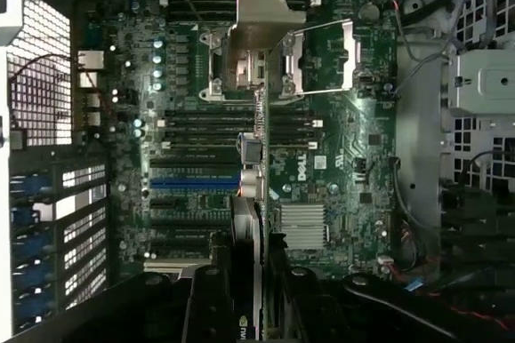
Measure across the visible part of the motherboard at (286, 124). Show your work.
True size: about 29.9 cm
Opposite edges: (91, 128), (394, 123)
Apparent size = sqrt((394 - 91)^2 + (128 - 123)^2) = 303 px
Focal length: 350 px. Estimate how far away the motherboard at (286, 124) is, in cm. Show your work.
Depth = focal length * true size / apparent size = 350 * 29.9 / 303 = 34.5 cm
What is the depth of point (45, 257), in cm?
24.4
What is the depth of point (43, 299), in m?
0.240
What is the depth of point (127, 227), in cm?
35.5
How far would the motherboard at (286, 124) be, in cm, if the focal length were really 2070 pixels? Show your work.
Depth = focal length * true size / apparent size = 2070 * 29.9 / 303 = 204.3 cm
